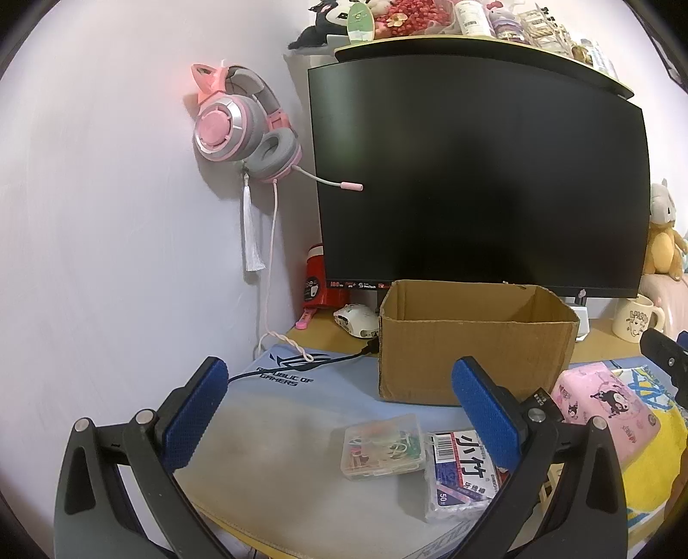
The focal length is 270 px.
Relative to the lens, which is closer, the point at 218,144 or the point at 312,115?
the point at 218,144

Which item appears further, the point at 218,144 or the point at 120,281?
the point at 218,144

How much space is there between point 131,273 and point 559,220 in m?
0.562

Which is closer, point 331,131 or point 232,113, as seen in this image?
point 232,113

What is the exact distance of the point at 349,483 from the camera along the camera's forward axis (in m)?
0.179

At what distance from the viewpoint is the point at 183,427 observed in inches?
2.45

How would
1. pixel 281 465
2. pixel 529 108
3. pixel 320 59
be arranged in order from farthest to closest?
pixel 320 59 > pixel 529 108 > pixel 281 465

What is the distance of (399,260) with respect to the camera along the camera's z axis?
38.5cm

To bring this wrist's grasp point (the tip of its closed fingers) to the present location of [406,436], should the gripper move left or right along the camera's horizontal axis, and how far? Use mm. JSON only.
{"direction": "right", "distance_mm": 55}

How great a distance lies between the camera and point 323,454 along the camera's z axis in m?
0.213

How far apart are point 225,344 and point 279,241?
0.233 m

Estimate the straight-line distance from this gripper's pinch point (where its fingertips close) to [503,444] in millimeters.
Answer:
90

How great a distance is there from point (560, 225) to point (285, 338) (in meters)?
0.457

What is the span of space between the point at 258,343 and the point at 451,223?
1.210 ft

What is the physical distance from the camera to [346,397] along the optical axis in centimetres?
29.6

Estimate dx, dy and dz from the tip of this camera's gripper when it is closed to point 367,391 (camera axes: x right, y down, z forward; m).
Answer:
(0.034, 0.099, 0.174)

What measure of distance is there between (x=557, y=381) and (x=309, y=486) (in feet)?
0.893

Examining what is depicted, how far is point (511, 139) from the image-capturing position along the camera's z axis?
270 mm

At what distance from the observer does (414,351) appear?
0.245 metres

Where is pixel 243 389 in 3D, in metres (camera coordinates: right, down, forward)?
(-0.127, 0.142, 0.312)

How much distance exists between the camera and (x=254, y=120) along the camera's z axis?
274mm

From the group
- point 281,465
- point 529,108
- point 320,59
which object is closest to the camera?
point 281,465

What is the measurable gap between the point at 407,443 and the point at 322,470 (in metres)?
0.082

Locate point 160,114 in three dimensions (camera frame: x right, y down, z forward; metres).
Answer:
(-0.225, -0.210, 0.224)

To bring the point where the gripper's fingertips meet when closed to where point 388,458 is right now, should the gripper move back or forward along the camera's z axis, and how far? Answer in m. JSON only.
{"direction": "forward", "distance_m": 0.043}

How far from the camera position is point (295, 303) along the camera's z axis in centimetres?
56.6

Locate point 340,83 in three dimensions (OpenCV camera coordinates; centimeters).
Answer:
(0.1, -29.0, 31.0)
